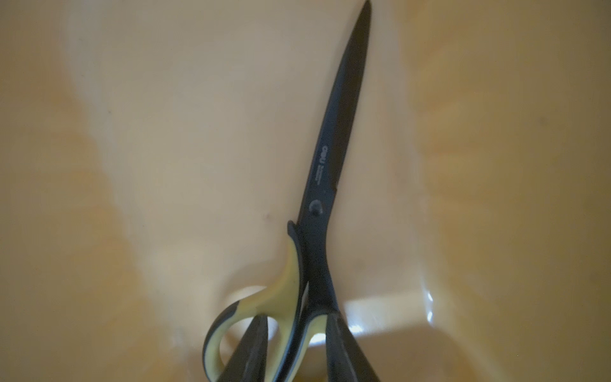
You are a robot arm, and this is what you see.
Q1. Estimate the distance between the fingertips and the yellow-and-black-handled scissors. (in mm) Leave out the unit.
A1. 8

